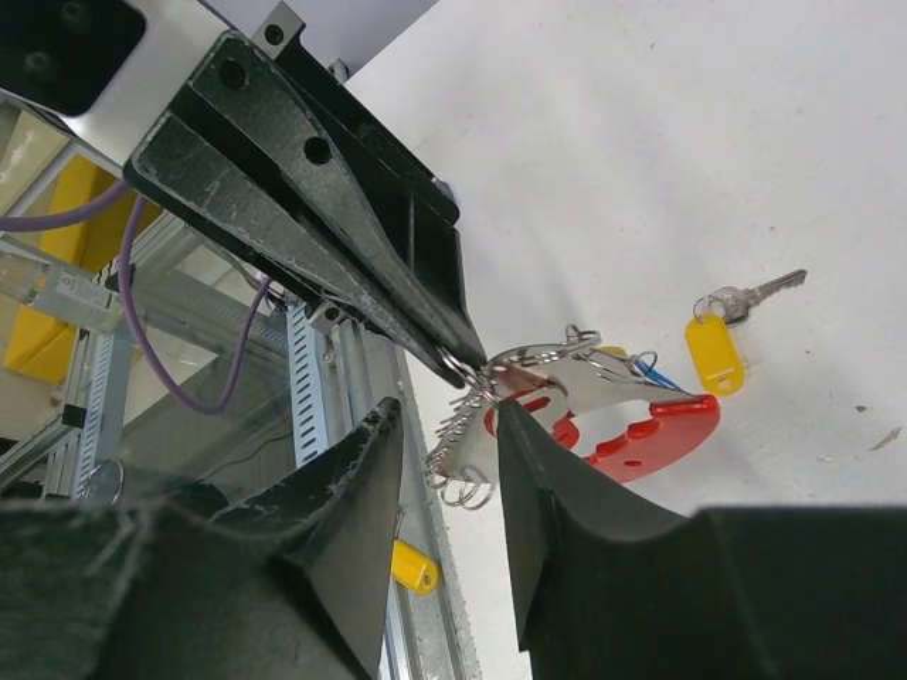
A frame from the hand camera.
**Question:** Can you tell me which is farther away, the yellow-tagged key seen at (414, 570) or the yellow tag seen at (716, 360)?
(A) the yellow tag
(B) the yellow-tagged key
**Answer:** B

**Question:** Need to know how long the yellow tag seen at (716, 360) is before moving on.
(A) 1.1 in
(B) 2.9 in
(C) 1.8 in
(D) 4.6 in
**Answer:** C

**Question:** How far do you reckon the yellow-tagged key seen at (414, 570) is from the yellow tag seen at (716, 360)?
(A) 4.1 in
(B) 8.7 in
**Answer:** B

